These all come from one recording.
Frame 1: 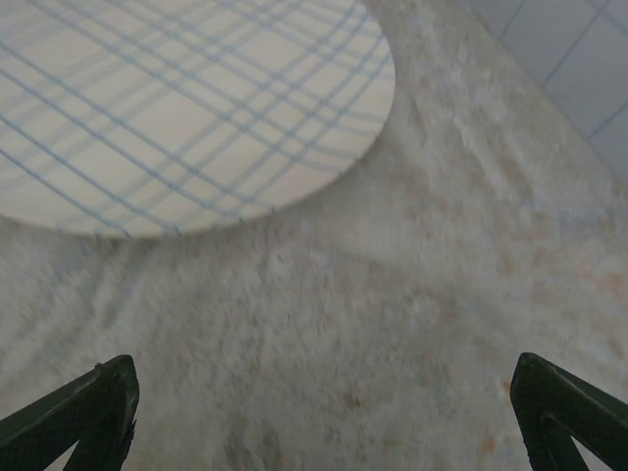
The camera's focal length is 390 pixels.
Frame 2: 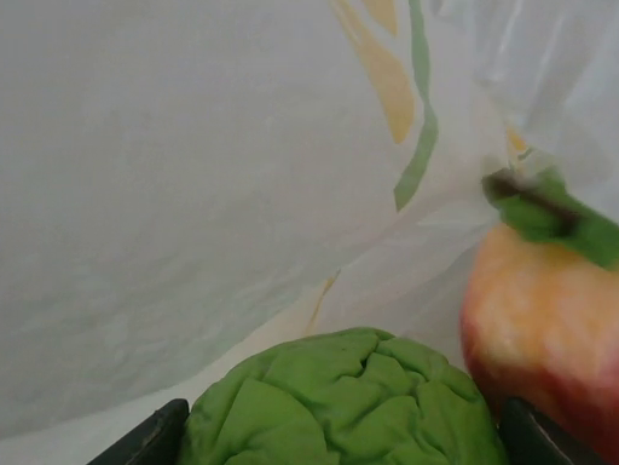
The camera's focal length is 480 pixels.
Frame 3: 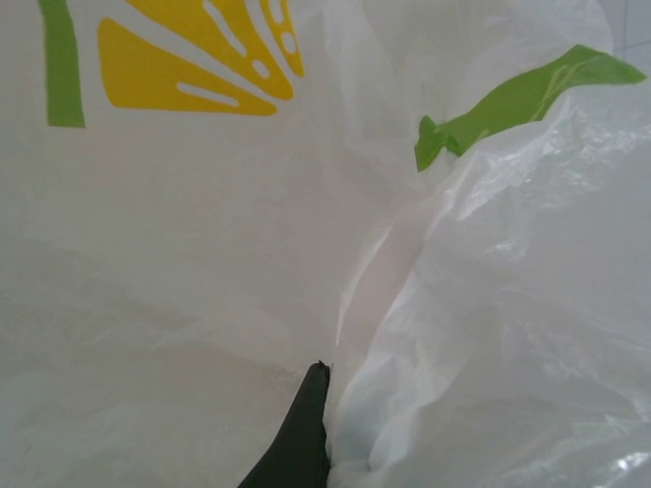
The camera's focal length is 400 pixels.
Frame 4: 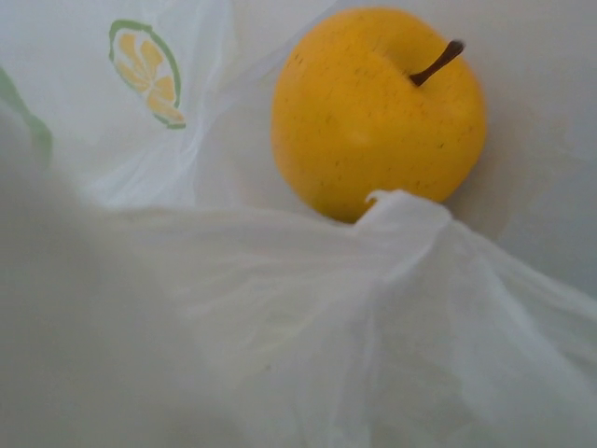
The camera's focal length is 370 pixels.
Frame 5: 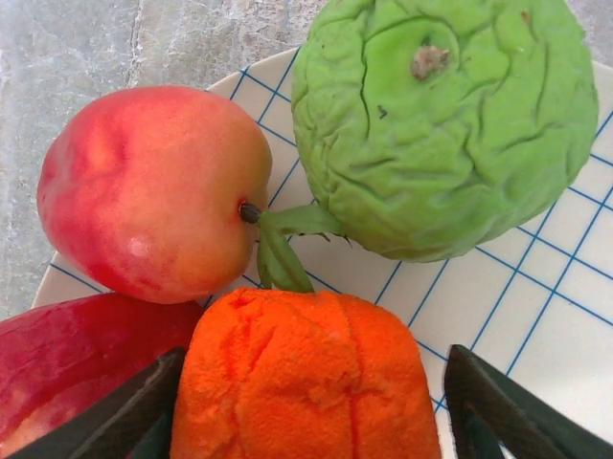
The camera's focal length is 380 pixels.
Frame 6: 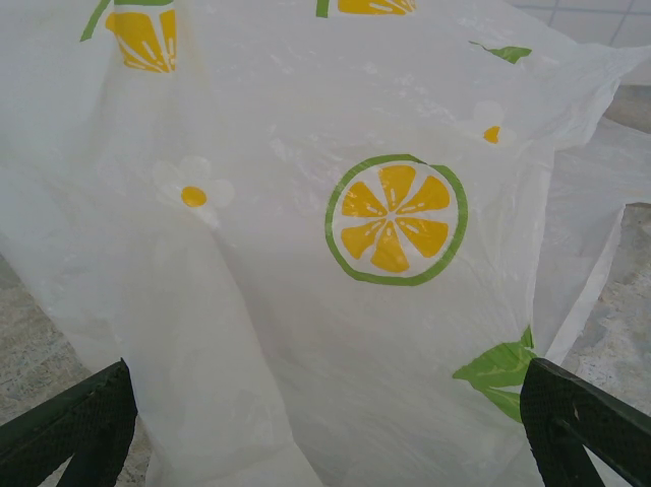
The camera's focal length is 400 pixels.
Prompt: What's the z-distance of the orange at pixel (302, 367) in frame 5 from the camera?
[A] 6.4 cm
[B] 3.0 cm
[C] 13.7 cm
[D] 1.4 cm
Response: [A] 6.4 cm

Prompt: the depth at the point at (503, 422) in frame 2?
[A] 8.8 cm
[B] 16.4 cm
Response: [A] 8.8 cm

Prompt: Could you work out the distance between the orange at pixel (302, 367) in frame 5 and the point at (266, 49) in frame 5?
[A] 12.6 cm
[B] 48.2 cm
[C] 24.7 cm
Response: [A] 12.6 cm

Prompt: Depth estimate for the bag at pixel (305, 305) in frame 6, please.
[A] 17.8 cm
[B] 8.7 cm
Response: [A] 17.8 cm

